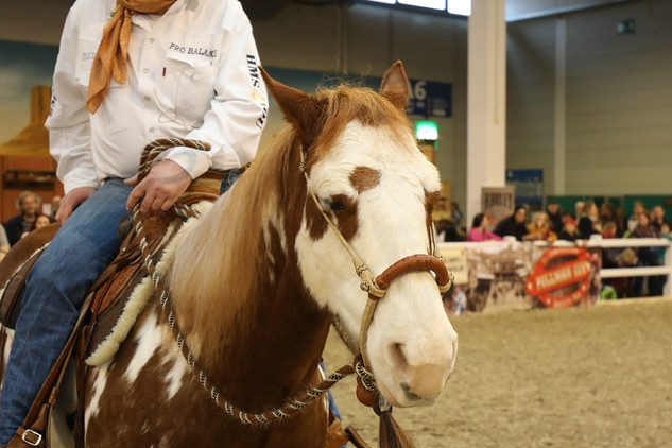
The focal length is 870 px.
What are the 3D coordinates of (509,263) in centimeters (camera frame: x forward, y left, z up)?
(1095, -217, -50)

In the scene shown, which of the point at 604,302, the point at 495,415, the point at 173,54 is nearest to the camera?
the point at 173,54

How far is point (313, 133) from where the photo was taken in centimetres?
166

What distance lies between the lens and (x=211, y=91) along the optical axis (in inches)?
93.7

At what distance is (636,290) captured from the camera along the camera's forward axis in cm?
1326

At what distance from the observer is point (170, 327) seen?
2.01m

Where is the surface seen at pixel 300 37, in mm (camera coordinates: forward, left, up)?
(22224, 896, 4758)

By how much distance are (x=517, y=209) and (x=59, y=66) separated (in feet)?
32.6

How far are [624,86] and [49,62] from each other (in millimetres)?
14721

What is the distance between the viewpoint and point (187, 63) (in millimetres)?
2356

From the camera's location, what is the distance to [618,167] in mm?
23497

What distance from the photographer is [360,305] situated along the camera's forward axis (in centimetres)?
149

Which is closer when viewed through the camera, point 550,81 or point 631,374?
point 631,374

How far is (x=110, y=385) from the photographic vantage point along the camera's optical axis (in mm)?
2060

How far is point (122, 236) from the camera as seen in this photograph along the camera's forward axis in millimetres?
2315

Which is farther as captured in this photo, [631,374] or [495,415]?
[631,374]

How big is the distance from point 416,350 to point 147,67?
1325mm

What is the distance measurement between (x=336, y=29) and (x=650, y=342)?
1576 centimetres

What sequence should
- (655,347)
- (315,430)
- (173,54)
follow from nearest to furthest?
1. (315,430)
2. (173,54)
3. (655,347)

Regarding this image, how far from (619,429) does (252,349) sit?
423 cm

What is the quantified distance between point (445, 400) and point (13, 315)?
4170mm

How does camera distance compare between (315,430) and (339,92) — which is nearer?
(339,92)

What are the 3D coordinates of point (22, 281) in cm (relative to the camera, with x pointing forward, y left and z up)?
(255, 92, -17)
